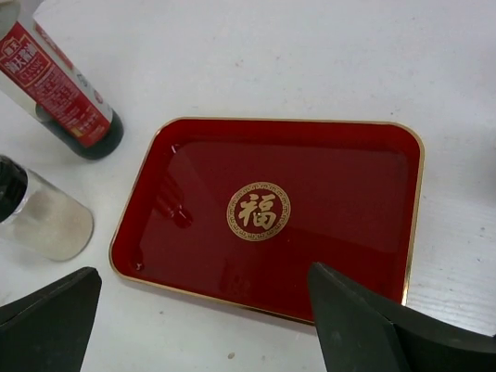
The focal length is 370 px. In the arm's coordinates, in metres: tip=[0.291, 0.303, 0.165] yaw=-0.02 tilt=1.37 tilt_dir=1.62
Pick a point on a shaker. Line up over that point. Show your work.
Shaker: pixel (10, 205)
Going straight down, the gripper lands at: (275, 337)
Error right in the picture ≈ -0.182 m
Error up in the picture ≈ 0.097 m
Picture right, in the arm's axes = (cos(yaw), sin(yaw)) = (cos(-0.02), sin(-0.02)) = (1.000, -0.020)
Picture up, in the arm's axes = (-sin(yaw), cos(yaw)) = (0.020, 1.000)
Move = error right × picture right + error up × picture up = -0.182 × (1.000, -0.020) + 0.097 × (0.020, 1.000) = (-0.180, 0.101) m
New position = tip + move = (0.291, 0.303) + (-0.180, 0.101) = (0.111, 0.404) m
Length of the move = √((-0.180)² + 0.101²) = 0.206 m
Already lined up (within 0.02 m)? 0.206 ≥ 0.02, so no
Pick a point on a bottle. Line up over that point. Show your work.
Bottle: pixel (42, 78)
Going straight down, the gripper lands at: (275, 337)
Error right in the picture ≈ -0.158 m
Error up in the picture ≈ 0.206 m
Picture right, in the arm's axes = (cos(yaw), sin(yaw)) = (cos(-0.02), sin(-0.02)) = (1.000, -0.020)
Picture up, in the arm's axes = (-sin(yaw), cos(yaw)) = (0.020, 1.000)
Move = error right × picture right + error up × picture up = -0.158 × (1.000, -0.020) + 0.206 × (0.020, 1.000) = (-0.154, 0.209) m
New position = tip + move = (0.291, 0.303) + (-0.154, 0.209) = (0.137, 0.512) m
Length of the move = √((-0.154)² + 0.209²) = 0.260 m
Already lined up (within 0.02 m)? 0.260 ≥ 0.02, so no
